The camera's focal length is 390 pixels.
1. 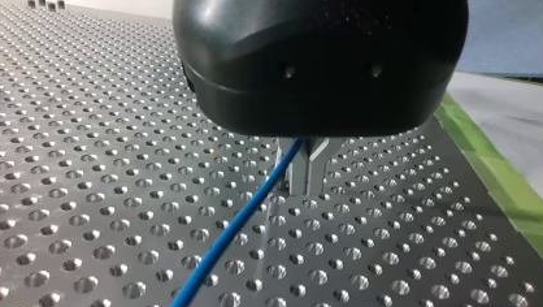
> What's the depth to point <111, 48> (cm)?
46.2 cm
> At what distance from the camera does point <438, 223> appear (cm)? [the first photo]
24.5 cm
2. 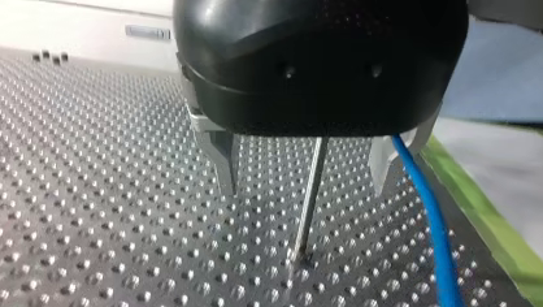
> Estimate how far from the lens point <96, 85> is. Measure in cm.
54.5 cm
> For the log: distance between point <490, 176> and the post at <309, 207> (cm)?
31.3 cm
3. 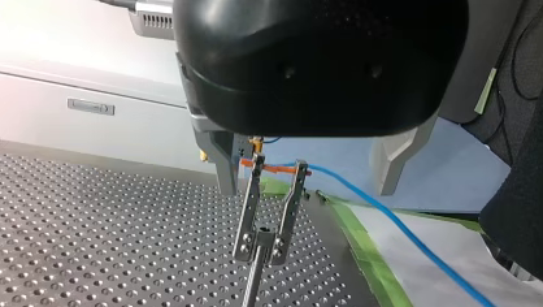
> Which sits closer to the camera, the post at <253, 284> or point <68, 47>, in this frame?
The post at <253, 284>
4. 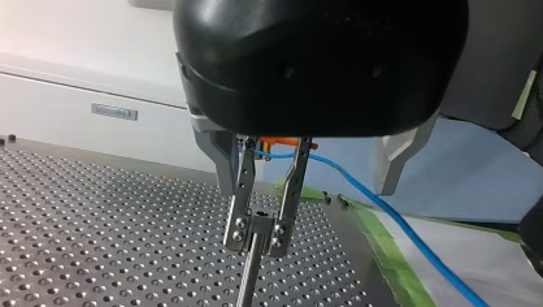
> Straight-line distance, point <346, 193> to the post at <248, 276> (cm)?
55.7 cm
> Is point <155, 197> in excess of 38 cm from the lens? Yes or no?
Yes
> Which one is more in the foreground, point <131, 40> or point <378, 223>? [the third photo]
Point <378, 223>
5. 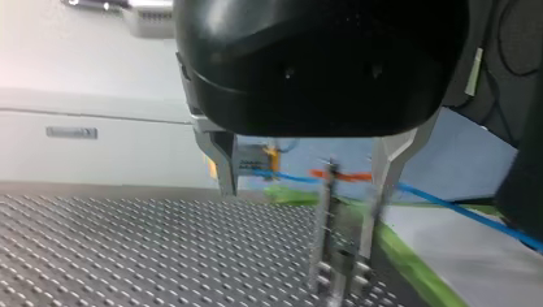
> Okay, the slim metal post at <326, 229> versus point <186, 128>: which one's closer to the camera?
The slim metal post at <326, 229>
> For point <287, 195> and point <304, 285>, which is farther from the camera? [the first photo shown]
Point <287, 195>
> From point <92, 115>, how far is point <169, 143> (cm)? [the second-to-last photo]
21.2 cm
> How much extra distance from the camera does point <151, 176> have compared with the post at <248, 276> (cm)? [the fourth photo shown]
38.3 cm
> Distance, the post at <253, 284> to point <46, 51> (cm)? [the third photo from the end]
127.5 cm
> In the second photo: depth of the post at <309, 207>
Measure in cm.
24.8 cm
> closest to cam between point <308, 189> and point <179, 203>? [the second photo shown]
Point <308, 189>
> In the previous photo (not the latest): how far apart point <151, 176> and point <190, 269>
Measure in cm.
25.5 cm
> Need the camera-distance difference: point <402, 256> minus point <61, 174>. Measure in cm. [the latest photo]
-55.2 cm
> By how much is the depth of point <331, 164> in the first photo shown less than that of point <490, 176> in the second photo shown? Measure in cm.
17.0 cm
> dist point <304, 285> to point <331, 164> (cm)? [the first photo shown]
12.4 cm
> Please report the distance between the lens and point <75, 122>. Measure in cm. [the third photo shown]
108.1 cm
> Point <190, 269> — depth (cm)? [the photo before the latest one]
35.7 cm
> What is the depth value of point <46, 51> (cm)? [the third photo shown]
123.8 cm
